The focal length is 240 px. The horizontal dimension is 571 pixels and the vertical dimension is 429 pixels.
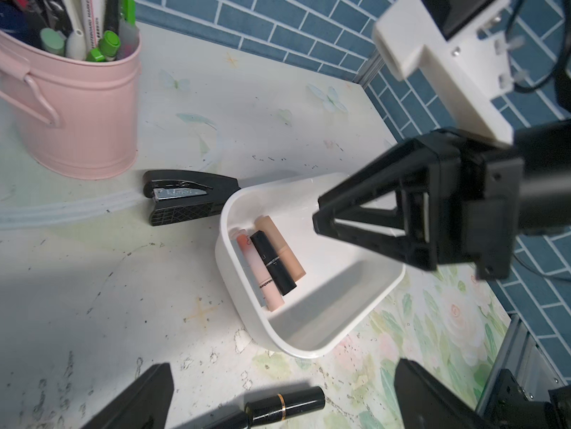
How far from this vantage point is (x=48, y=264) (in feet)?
0.624

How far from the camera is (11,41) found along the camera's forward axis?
0.143 metres

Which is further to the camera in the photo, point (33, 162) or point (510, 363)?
point (510, 363)

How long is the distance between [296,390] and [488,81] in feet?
0.900

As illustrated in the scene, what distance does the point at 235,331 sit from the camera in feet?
0.778

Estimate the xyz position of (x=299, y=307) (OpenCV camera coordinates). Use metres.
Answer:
(0.017, 0.106, 0.286)

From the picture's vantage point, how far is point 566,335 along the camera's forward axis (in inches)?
20.69

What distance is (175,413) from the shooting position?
0.184m

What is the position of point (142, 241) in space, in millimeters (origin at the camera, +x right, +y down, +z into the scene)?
(-141, 26, 233)

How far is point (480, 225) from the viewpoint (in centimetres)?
11.1

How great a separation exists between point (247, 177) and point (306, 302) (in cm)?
17.8

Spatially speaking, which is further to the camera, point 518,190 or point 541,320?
point 541,320

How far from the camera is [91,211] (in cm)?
22.4

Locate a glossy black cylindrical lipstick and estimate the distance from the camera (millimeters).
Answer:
(282,403), 214 millimeters

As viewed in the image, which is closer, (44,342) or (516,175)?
(516,175)

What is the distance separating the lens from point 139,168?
0.266 meters

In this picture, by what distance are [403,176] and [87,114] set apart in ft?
0.737

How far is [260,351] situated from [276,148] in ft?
0.942
